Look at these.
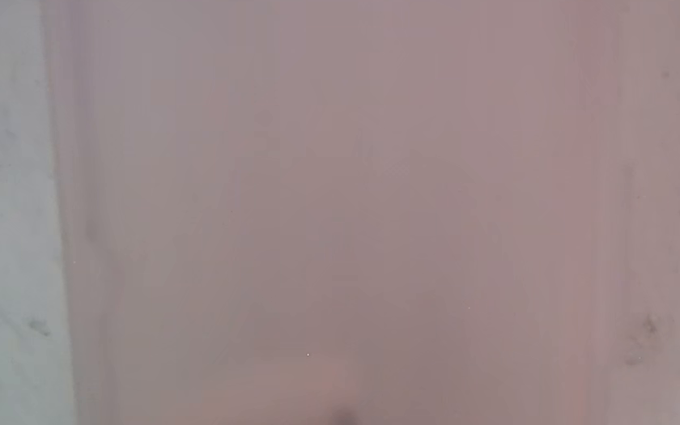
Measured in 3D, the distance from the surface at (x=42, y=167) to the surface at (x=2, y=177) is 0.8 cm.
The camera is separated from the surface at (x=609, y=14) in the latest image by 10.9 cm.
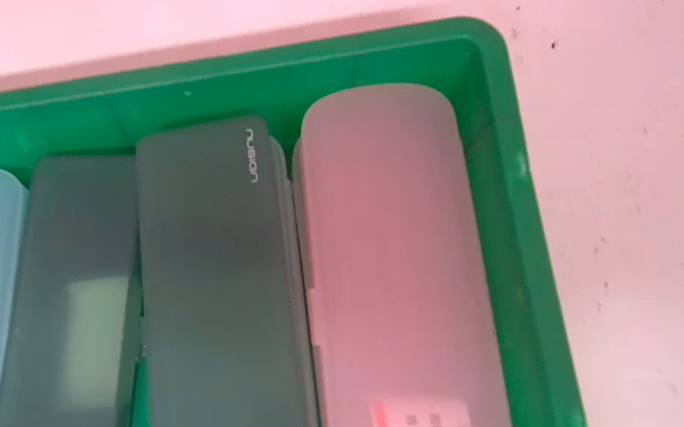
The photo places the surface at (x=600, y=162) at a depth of 33.0 cm.
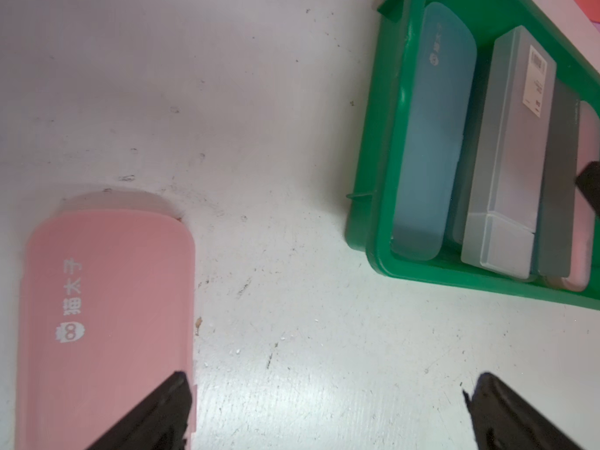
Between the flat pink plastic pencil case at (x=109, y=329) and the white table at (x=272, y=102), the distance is 16.3 cm.
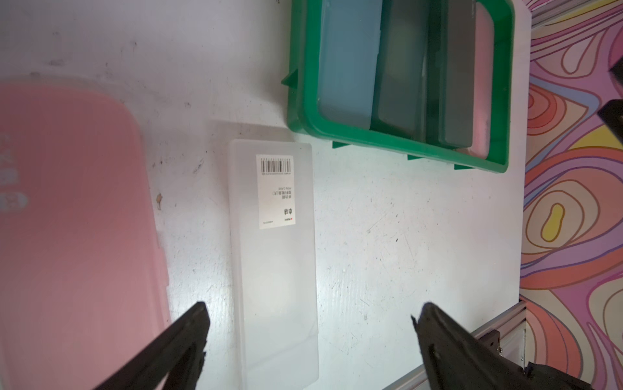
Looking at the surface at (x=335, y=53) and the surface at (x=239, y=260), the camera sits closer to the surface at (x=239, y=260).
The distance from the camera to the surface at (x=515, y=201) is 53.4 cm.
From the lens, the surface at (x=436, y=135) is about 27.4 cm away.
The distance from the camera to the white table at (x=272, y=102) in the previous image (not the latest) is 21.2 cm.
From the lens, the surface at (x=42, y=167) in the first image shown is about 10.8 cm away.
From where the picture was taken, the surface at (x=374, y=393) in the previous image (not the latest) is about 25.0 cm away.
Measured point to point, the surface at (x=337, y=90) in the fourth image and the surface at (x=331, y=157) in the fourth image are 6.2 cm apart.
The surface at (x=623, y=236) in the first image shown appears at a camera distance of 10.7 cm.
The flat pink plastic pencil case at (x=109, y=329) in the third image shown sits 16.5 cm from the camera.
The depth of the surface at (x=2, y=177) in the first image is 10.8 cm.
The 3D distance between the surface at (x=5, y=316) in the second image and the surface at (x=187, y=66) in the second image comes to 16.1 cm.
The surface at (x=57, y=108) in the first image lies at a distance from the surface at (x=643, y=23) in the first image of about 11.2 cm.
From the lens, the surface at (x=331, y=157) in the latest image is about 23.7 cm away.
